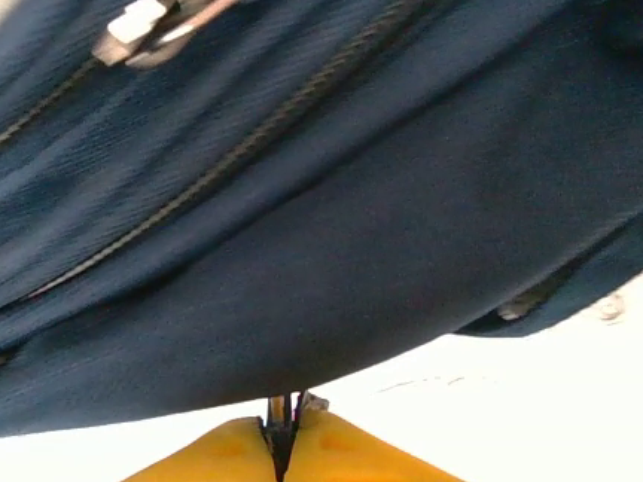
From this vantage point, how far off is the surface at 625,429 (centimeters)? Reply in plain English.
From the lens, the surface at 625,429 is about 15.4 centimeters away.
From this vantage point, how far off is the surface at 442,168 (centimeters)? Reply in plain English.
From the lens, the surface at 442,168 is about 11.6 centimeters away.
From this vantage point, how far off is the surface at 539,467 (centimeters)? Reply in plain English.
From the lens, the surface at 539,467 is about 15.6 centimeters away.
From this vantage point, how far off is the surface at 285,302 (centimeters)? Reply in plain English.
From the lens, the surface at 285,302 is about 11.7 centimeters away.
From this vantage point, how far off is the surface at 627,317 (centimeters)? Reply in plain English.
From the lens, the surface at 627,317 is about 14.9 centimeters away.
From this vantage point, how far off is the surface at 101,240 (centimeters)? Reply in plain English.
From the lens, the surface at 101,240 is about 11.7 centimeters away.
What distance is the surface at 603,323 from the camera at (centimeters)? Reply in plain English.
The surface at 603,323 sits 14.9 centimeters from the camera.
